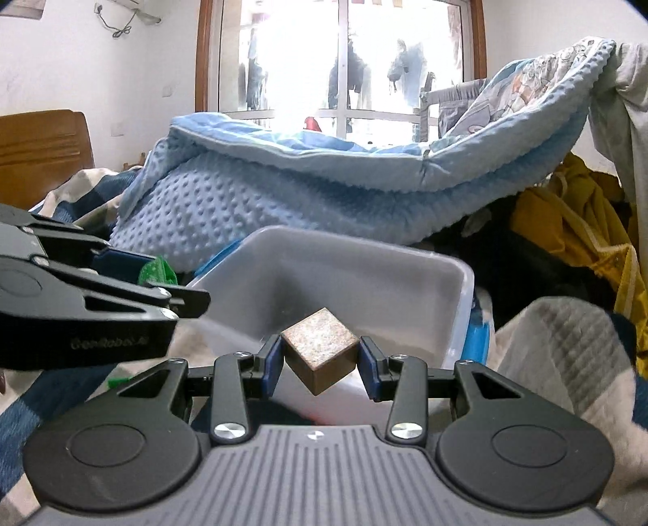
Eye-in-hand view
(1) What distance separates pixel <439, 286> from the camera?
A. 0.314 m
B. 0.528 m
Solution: A.
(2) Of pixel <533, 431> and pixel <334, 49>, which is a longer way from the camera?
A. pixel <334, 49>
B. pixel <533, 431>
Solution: A.
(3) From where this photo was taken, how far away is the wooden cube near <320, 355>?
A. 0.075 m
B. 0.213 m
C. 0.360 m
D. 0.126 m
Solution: D.
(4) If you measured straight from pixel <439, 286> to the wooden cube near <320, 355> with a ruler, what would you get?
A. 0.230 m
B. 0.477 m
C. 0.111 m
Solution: A.
